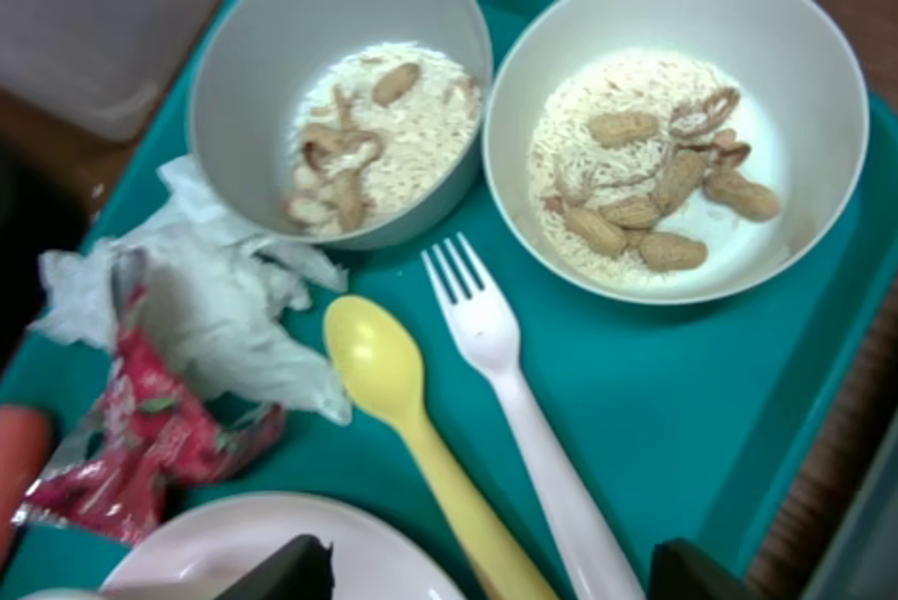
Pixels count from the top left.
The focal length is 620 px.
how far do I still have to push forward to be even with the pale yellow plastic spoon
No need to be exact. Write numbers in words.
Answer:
Fifteen centimetres.
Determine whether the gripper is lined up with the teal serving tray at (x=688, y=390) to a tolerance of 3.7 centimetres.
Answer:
Nope.
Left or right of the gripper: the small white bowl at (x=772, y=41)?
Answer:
Right.
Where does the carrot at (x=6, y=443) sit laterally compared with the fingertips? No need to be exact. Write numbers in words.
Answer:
Twenty-one centimetres left.
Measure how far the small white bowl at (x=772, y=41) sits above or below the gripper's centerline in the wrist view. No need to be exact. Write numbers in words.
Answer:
Eight centimetres up.
